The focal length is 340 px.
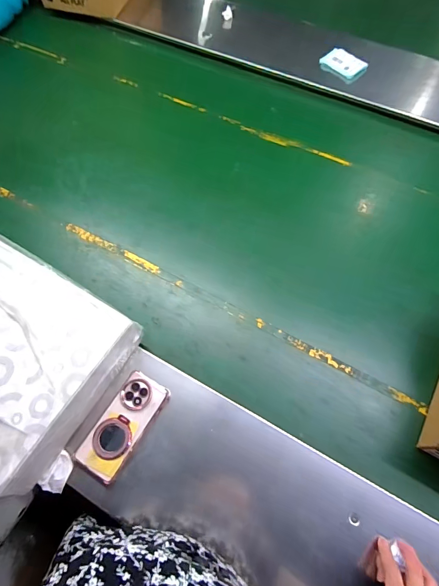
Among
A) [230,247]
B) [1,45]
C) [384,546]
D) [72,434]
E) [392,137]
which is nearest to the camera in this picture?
[384,546]

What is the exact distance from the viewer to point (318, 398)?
61.4 cm

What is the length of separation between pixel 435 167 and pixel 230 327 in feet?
2.41

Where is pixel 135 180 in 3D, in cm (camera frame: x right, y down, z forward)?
(-19.8, -26.4, 81.3)

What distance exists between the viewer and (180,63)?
1008 millimetres

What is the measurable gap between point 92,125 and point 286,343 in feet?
2.50

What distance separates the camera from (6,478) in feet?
1.54

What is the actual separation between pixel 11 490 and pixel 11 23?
1311 mm

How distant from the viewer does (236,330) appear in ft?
2.17

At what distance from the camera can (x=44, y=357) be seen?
21.30 inches

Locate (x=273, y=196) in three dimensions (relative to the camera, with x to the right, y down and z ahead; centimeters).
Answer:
(12.5, -22.6, 80.5)

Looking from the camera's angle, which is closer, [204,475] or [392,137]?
[204,475]

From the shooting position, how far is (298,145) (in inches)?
33.47

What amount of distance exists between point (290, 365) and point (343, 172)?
0.48 meters

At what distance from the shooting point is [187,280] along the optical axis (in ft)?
2.34

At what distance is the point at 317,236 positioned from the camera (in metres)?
0.77

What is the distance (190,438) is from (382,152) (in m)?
0.90

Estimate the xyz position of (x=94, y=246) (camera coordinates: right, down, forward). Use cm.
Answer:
(-27.3, -10.3, 75.4)

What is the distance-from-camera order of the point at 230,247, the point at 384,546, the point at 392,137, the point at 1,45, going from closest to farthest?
the point at 384,546 < the point at 230,247 < the point at 392,137 < the point at 1,45

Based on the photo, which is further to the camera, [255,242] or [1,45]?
[1,45]

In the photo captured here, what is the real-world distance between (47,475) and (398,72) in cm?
128.5

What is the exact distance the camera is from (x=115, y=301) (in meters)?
0.69

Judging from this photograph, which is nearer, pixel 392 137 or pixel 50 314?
pixel 50 314
